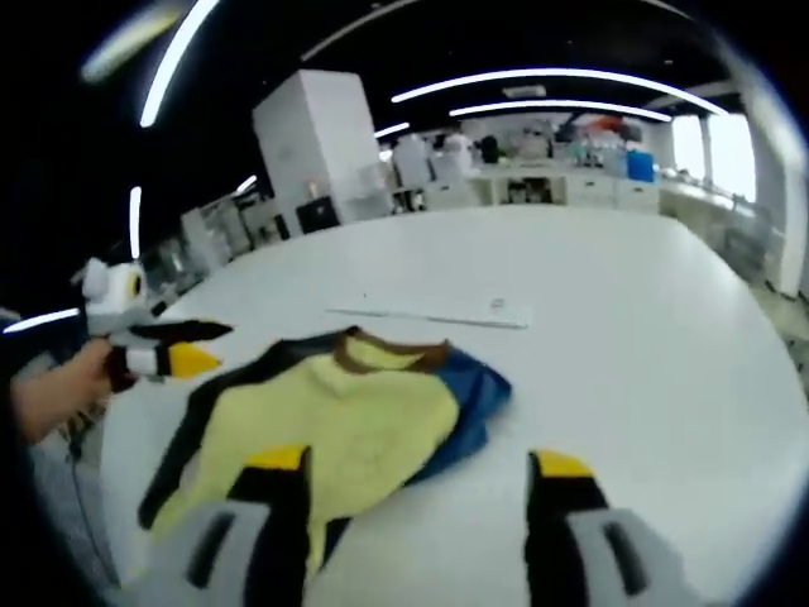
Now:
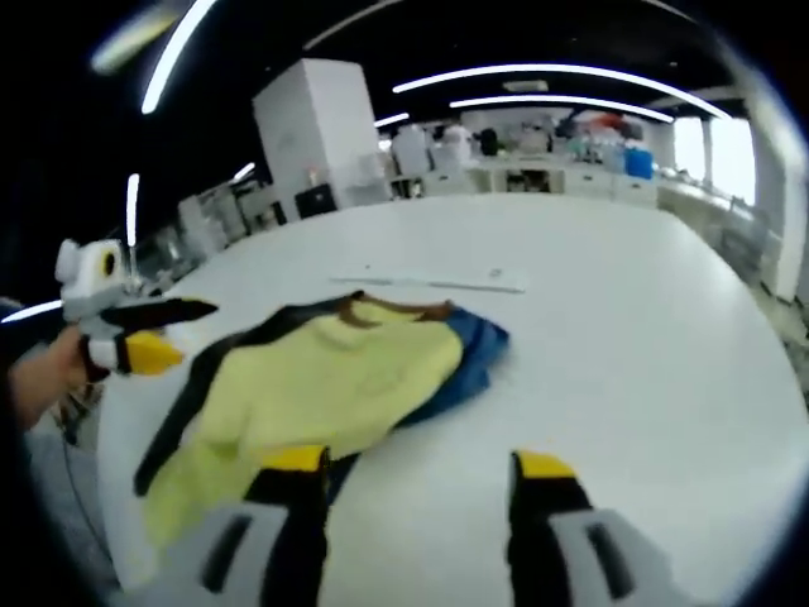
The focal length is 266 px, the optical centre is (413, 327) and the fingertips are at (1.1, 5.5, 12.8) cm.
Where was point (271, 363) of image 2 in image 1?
[265, 405]
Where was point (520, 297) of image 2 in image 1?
[522, 333]
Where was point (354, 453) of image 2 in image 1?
[345, 517]
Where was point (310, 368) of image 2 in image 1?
[303, 415]
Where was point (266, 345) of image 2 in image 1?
[260, 385]
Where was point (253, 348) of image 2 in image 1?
[248, 387]
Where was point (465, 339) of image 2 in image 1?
[462, 398]
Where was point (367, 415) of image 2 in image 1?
[359, 477]
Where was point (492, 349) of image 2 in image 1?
[491, 404]
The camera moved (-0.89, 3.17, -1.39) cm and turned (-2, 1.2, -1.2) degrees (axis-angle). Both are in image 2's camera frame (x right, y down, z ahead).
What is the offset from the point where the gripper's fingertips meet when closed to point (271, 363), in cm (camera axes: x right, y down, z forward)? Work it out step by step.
Match in image 1: (265, 405)
Lens distortion: too large to triangulate
Depth ≈ 24.7 cm
Right of the camera ≈ -14.9 cm
Down from the camera ≈ 3.8 cm
Offset = (right, down, depth) - fingertips = (-14.9, 3.8, 24.7) - (1.1, 5.5, 12.8) = (-16.0, -1.7, 11.9) cm
Is that point where the fingertips would close? no
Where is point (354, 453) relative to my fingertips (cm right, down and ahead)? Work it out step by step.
Match in image 1: (345, 517)
Lens distortion: too large to triangulate
Depth ≈ 16.0 cm
Right of the camera ≈ -4.0 cm
Down from the camera ≈ 8.4 cm
Offset = (right, down, depth) - fingertips = (-4.0, 8.4, 16.0) - (1.1, 5.5, 12.8) = (-5.1, 2.9, 3.2) cm
Is that point where the fingertips would close? no
